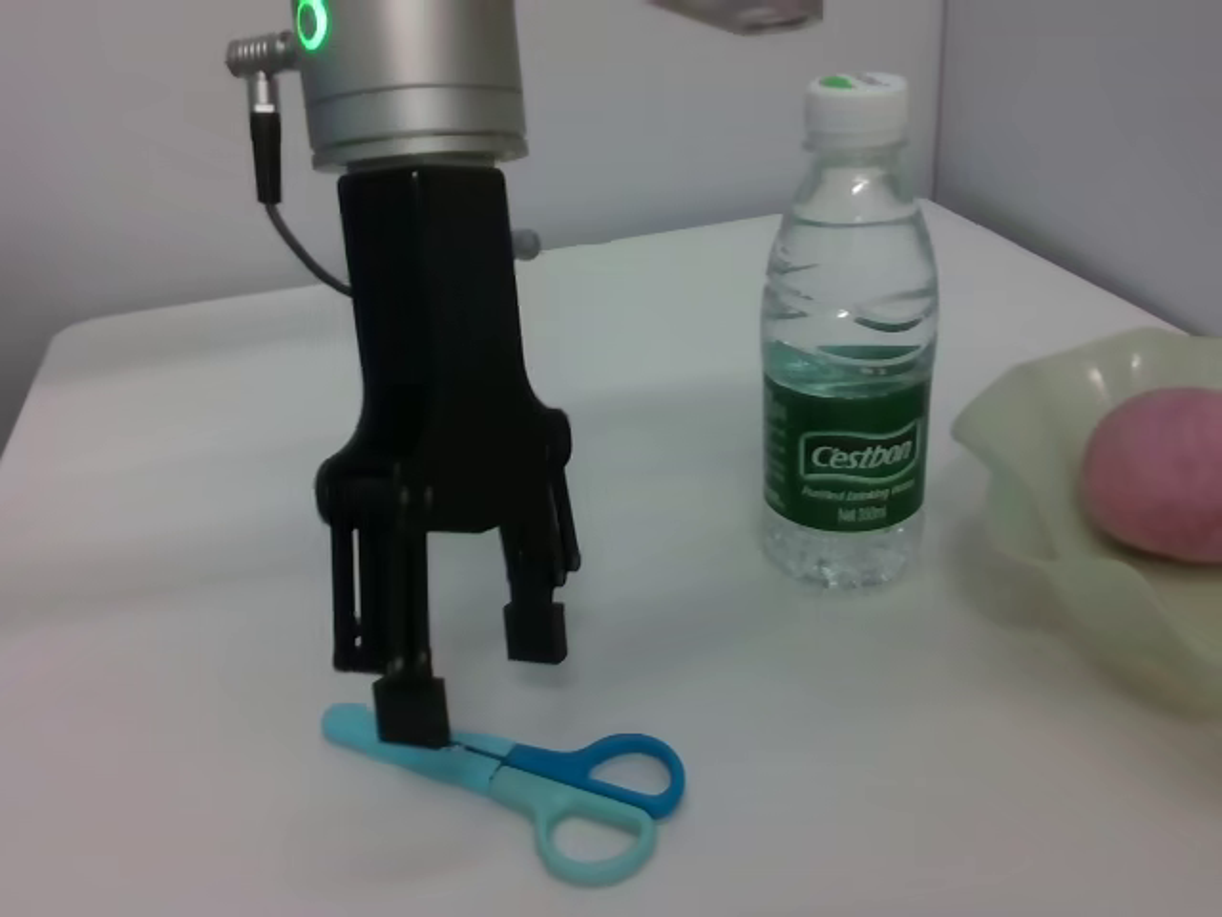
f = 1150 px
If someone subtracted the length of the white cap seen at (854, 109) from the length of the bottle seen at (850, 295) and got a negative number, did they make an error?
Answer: yes
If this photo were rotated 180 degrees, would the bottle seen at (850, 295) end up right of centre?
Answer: no
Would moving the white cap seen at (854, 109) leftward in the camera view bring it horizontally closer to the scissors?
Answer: yes
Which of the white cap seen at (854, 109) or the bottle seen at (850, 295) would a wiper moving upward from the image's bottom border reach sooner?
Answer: the bottle
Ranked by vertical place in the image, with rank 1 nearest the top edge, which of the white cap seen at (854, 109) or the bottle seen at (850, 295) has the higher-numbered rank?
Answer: the bottle
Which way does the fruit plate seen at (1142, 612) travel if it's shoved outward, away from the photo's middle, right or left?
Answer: right
